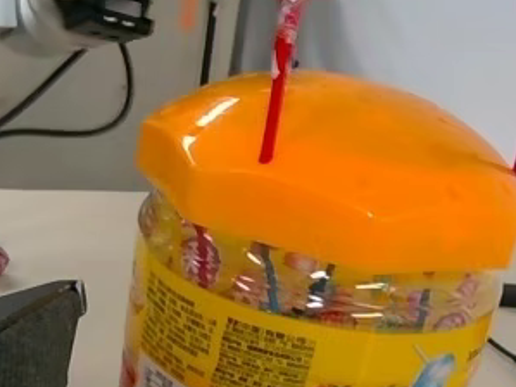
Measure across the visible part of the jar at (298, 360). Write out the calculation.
Actual span ≈ 12.3 cm
Endpoints: (125, 347), (472, 374)
Apparent span = √((472 − 125)² + (374 − 347)²) = 348 px
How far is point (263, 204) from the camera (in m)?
0.20
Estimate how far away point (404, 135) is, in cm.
21.9
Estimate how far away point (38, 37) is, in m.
0.36
